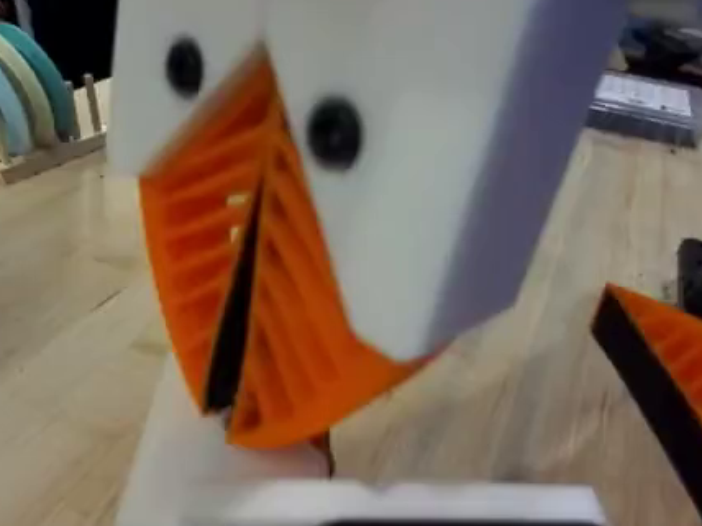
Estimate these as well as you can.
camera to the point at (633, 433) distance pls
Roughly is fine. The camera is 38 centimeters from the point at (633, 433).
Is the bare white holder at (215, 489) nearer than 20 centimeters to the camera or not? yes
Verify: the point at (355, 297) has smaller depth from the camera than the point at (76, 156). yes
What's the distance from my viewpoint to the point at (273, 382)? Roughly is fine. 14 centimeters.
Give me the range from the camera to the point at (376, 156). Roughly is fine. Its depth is about 10 centimeters.
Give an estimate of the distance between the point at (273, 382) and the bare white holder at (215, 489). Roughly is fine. Just about 4 centimeters.
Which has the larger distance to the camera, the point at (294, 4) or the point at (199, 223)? The point at (199, 223) is further away.
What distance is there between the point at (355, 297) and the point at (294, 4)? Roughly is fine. About 5 centimeters, straight-line.
